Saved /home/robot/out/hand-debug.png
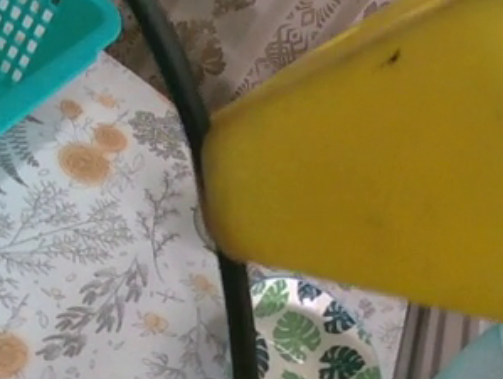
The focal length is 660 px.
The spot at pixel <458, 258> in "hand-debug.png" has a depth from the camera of 5.9 cm.
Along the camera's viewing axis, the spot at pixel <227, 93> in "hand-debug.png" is 66.4 cm out.
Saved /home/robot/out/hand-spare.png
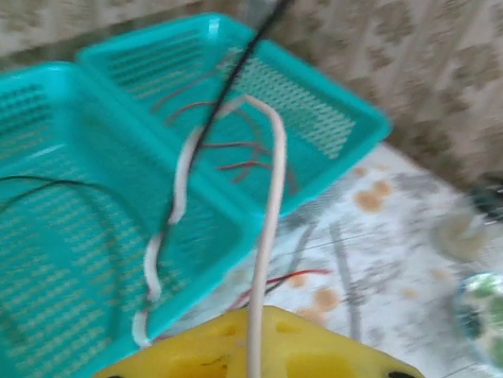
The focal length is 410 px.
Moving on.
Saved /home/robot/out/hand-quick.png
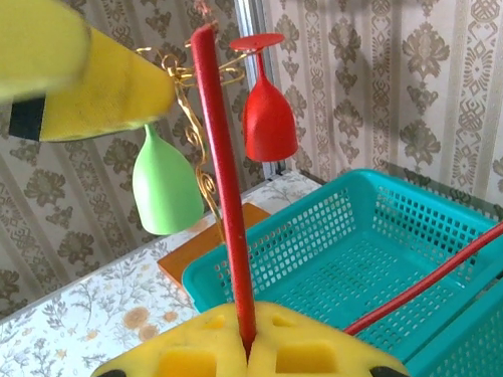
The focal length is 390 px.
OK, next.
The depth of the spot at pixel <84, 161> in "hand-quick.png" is 68.9 cm.
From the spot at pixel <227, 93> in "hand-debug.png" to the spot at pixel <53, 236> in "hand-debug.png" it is 27.3 cm.
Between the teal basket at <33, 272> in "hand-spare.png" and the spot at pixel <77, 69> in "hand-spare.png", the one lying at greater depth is the spot at pixel <77, 69> in "hand-spare.png".
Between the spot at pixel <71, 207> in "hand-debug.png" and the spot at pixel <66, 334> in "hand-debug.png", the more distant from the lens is the spot at pixel <71, 207> in "hand-debug.png".
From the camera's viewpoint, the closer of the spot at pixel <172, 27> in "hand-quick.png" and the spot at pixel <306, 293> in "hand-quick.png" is the spot at pixel <306, 293> in "hand-quick.png".
